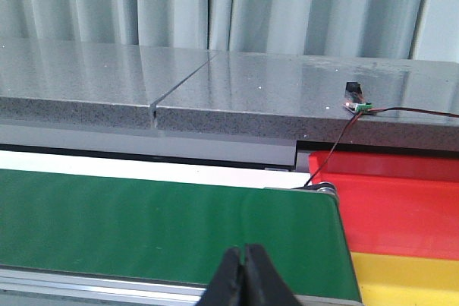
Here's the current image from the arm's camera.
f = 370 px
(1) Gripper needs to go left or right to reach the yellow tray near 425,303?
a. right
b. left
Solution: a
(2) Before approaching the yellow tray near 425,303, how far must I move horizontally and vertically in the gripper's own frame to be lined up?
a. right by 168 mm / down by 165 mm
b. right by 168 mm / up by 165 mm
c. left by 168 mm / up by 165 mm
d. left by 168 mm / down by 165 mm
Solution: a
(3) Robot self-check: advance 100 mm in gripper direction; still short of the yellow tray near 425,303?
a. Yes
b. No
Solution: a
